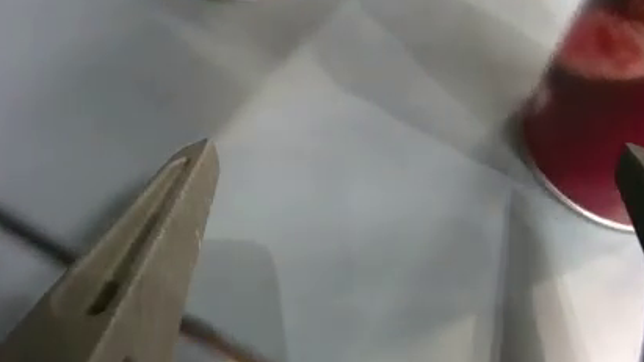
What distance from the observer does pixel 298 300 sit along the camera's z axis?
0.133 meters

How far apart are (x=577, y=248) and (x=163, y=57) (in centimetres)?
14.6

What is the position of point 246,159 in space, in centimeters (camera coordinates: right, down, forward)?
(-2.2, -0.6, 15.9)

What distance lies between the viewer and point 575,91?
13.5 cm

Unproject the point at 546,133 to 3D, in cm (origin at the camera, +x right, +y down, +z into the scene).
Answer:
(6.9, -1.4, 15.2)

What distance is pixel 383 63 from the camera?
186 millimetres

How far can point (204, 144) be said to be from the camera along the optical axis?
0.125 meters

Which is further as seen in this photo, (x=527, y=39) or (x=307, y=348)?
(x=527, y=39)

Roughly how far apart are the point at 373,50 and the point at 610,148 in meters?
0.091

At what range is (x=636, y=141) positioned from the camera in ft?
0.412

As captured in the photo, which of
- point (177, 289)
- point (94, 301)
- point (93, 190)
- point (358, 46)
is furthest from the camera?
point (358, 46)

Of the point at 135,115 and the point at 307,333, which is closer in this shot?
the point at 307,333

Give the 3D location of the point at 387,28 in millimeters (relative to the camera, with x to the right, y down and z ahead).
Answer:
(26, -58, 198)

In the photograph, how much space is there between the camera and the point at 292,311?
131 millimetres

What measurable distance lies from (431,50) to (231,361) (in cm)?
12.9

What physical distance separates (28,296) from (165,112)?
0.212 ft

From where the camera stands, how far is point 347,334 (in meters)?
0.128

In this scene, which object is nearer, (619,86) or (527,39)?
(619,86)

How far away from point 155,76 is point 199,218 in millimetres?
79

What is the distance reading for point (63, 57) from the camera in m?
0.180

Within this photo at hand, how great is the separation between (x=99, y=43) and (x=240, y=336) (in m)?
0.116

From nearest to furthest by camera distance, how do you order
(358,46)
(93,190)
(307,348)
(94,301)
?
(94,301)
(307,348)
(93,190)
(358,46)

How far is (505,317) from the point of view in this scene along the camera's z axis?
0.430ft
